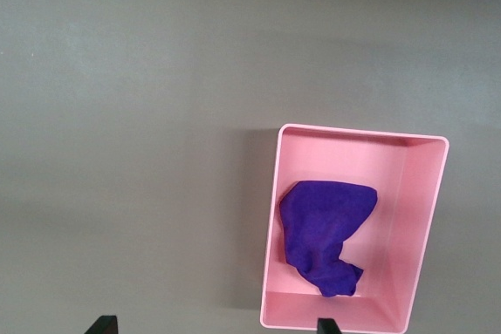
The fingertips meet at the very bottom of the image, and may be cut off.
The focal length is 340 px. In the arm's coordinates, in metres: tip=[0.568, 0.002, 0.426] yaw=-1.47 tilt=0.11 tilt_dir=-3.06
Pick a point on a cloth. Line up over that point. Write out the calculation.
Cloth: at (321, 213)
Going straight down, the gripper lands at: (234, 181)
Offset right in the picture ≈ 0.145 m
Offset up in the picture ≈ -0.050 m
Picture right, in the arm's axes = (cos(yaw), sin(yaw)) = (cos(-1.47), sin(-1.47)) = (0.101, -0.995)
Picture up, in the arm's axes = (-sin(yaw), cos(yaw)) = (0.995, 0.101)
Move = offset right × picture right + offset up × picture up = 0.145 × (0.101, -0.995) + (-0.050) × (0.995, 0.101) = (-0.035, -0.149) m
Target = tip + move = (0.568, 0.002) + (-0.035, -0.149) = (0.533, -0.147) m
Length of the move = √((-0.035)² + (-0.149)²) = 0.153 m
Already lined up (within 0.02 m)? 0.153 ≥ 0.02, so no
